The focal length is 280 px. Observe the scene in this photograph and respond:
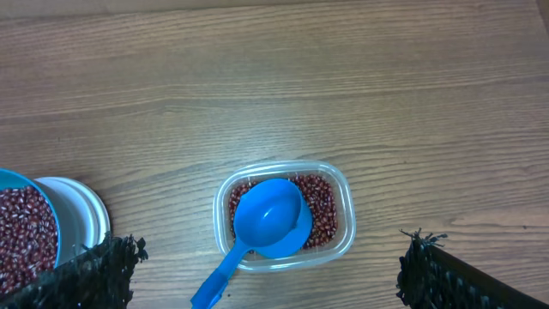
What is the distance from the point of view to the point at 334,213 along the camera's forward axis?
13.68 inches

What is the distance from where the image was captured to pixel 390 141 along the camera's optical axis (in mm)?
419

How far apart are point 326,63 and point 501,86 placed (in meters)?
0.291

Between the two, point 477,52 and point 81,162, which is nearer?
point 81,162

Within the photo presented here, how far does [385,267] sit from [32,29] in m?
0.632

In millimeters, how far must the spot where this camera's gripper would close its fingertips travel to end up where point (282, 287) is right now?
308

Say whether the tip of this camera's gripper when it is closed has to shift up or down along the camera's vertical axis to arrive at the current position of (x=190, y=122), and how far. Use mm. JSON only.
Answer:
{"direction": "up", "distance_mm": 80}

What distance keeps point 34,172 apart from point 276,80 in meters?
0.366

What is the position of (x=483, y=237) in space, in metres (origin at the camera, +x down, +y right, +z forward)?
(0.121, 0.303, 0.396)

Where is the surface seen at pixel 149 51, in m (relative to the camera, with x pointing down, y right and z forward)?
(-0.157, -0.190, 0.428)

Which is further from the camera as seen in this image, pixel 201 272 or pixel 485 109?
pixel 485 109

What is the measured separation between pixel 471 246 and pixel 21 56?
2.352ft

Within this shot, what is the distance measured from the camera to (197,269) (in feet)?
1.200

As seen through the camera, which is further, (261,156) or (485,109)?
(485,109)

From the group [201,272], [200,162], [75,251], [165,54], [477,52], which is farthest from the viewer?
[477,52]

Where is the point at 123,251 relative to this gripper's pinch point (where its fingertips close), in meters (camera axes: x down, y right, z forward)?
(-0.003, -0.047, -0.006)

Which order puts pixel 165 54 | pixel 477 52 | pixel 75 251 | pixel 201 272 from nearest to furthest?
pixel 75 251
pixel 201 272
pixel 165 54
pixel 477 52

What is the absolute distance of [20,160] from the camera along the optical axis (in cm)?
38.3

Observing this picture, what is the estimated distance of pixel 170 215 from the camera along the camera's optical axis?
1.242ft

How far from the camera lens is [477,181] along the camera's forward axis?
0.413 meters

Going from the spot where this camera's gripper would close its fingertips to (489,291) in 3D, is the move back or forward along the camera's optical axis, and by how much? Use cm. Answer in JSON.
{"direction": "back", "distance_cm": 3.3}

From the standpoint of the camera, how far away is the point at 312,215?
348 mm

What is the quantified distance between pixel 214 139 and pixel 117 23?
0.246 m

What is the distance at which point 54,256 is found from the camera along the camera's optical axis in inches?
12.25

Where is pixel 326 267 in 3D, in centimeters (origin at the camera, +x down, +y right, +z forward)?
(15.4, 7.3, 37.5)

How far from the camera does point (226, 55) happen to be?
43.4cm

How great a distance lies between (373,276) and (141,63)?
17.99 inches
